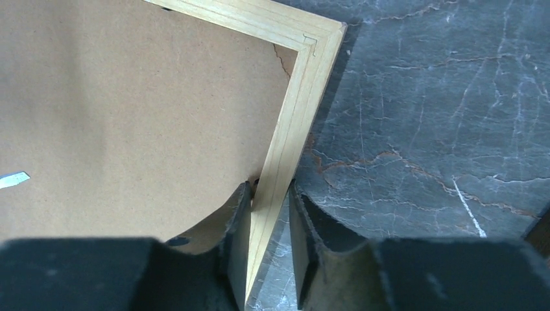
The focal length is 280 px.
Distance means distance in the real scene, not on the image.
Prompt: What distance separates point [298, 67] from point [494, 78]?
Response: 80 mm

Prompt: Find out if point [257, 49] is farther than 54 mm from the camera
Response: yes

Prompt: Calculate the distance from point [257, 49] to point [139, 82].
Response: 69 mm

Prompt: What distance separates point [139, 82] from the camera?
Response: 149 mm

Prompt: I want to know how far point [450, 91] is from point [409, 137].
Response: 25 mm

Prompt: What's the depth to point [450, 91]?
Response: 119 mm

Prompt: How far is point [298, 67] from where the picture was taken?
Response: 126 mm

